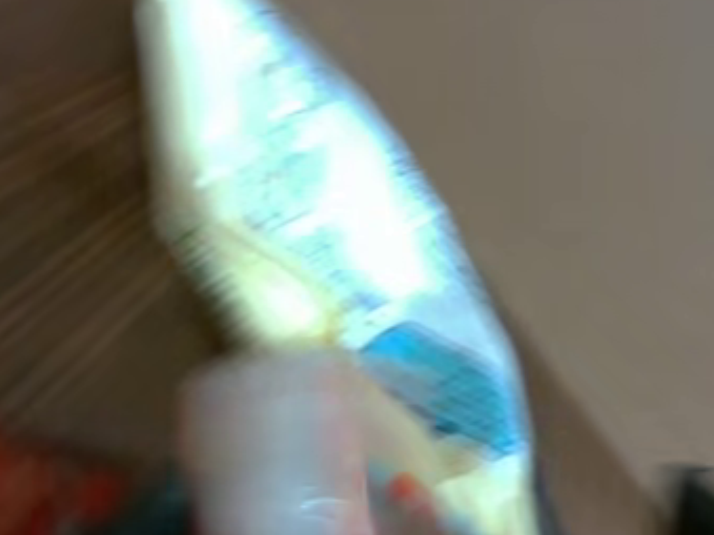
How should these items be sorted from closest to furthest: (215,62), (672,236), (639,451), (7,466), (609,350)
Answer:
1. (7,466)
2. (215,62)
3. (672,236)
4. (609,350)
5. (639,451)

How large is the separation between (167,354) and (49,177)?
0.055m

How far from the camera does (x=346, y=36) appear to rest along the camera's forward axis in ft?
1.094

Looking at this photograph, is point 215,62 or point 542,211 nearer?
point 215,62

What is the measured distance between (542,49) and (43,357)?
0.817ft

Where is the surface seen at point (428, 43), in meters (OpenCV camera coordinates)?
(0.035, -0.108, 0.324)

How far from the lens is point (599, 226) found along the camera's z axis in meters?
0.350

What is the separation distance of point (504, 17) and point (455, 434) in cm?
20.3

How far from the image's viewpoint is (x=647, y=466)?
0.430 metres

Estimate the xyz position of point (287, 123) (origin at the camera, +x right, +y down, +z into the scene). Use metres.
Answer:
(-0.021, -0.045, 0.215)

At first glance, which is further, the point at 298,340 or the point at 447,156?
the point at 447,156

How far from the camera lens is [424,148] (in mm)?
354

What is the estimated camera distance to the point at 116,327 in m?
0.179

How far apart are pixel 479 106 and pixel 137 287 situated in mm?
206

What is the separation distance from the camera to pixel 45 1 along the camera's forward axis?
0.693 feet

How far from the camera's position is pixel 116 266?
0.187 metres

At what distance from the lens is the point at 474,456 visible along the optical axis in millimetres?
191

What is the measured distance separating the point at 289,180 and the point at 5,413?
0.100 m

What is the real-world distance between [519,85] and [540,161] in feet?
0.135

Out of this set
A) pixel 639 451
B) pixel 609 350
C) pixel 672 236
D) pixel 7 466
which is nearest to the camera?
pixel 7 466

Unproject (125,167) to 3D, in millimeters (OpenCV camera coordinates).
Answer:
(-67, -29, 206)

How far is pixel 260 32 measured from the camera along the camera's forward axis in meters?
0.210

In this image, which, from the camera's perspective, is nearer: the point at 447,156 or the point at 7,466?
the point at 7,466
